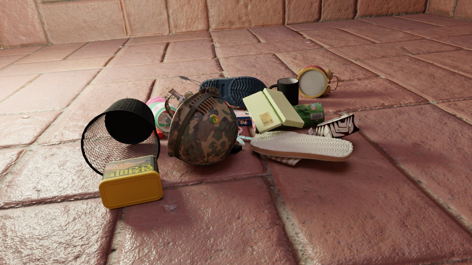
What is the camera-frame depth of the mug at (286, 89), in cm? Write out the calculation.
Edge pixels: (268, 88), (299, 88)
Actual size parallel to the image plane ≈ 11.1 cm
Size in pixels = 299 − 268 = 31 px
Focal length ≈ 340 px
Depth = focal length × actual size ÷ size in pixels = 340 × 11.1 ÷ 31 = 121.7 cm
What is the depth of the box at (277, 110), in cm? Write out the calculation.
Edge pixels: (243, 98), (303, 125)
Actual size parallel to the image plane ≈ 19.4 cm
Size in pixels = √((303 − 243)² + (125 − 98)²) = 66 px
Depth = focal length × actual size ÷ size in pixels = 340 × 19.4 ÷ 66 = 99.9 cm
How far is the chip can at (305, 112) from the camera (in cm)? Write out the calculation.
Edge pixels: (252, 122), (324, 112)
Actual size parallel to the image plane ≈ 22.6 cm
Size in pixels = √((324 − 252)² + (122 − 112)²) = 73 px
Depth = focal length × actual size ÷ size in pixels = 340 × 22.6 ÷ 73 = 105.3 cm
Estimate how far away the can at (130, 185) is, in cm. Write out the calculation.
Edge pixels: (98, 189), (160, 177)
Actual size parallel to the image plane ≈ 14.6 cm
Size in pixels = √((160 − 98)² + (189 − 177)²) = 63 px
Depth = focal length × actual size ÷ size in pixels = 340 × 14.6 ÷ 63 = 78.8 cm
